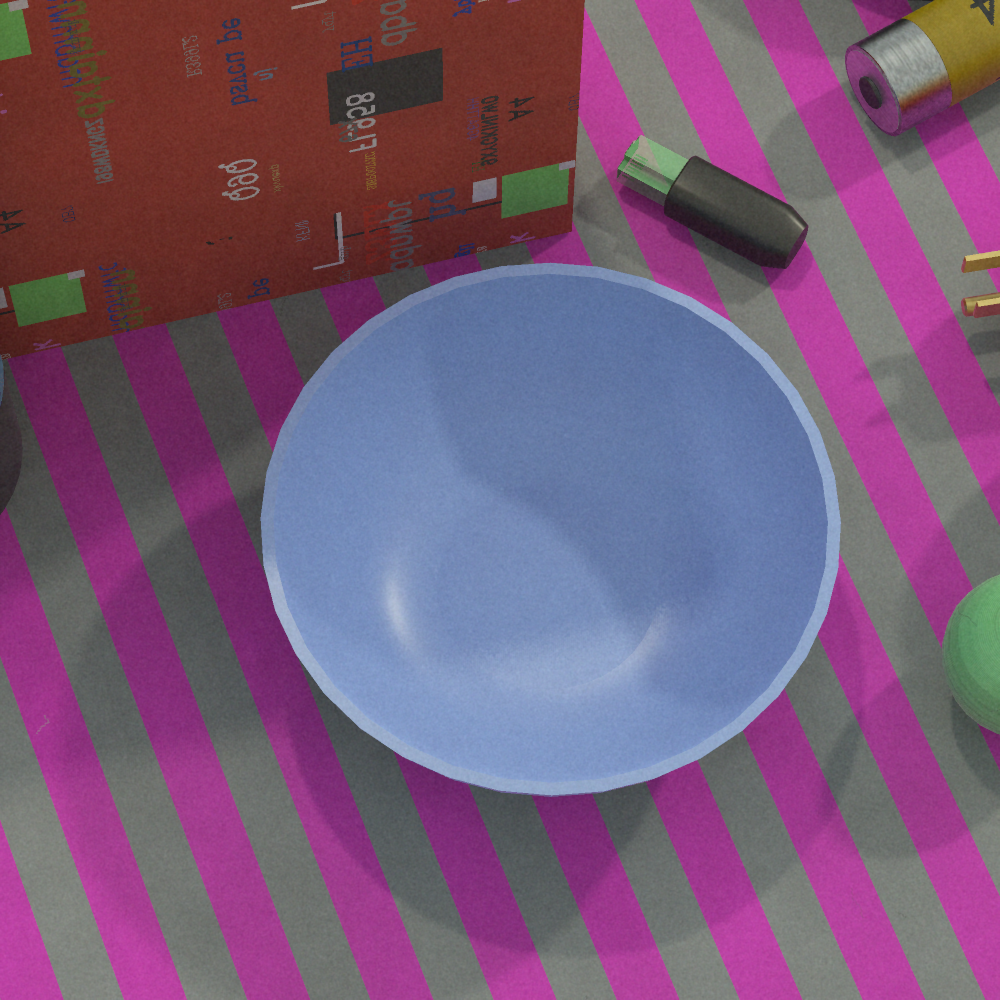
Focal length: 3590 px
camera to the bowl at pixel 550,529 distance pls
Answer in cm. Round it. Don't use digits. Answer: Eighty-eight centimetres
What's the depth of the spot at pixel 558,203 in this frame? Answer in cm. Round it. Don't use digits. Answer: Ninety centimetres
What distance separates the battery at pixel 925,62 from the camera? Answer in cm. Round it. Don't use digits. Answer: Ninety-one centimetres
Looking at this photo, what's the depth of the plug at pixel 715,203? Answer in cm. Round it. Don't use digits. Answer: Ninety centimetres
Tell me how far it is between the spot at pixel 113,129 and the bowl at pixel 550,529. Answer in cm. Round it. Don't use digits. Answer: Fifteen centimetres
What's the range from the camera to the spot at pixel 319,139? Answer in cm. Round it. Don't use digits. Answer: Eighty-four centimetres
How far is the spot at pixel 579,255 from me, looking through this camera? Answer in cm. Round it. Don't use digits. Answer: Ninety-one centimetres
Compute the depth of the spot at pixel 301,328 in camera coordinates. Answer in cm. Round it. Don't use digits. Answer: Ninety centimetres
